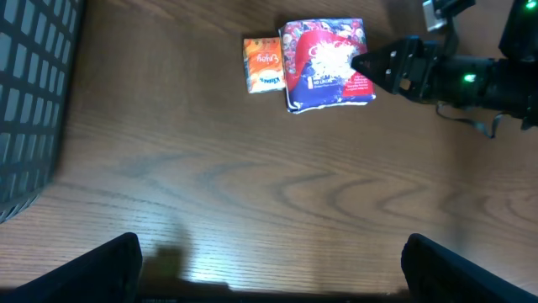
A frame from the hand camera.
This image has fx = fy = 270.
With the gripper as reference, the orange packet at x=262, y=50 sits to the left.
To line up on the orange packet at x=262, y=50, the camera view shows the gripper should go up.
For the fingertips to be even with the orange packet at x=262, y=50, the arm must advance thirty-four centimetres.
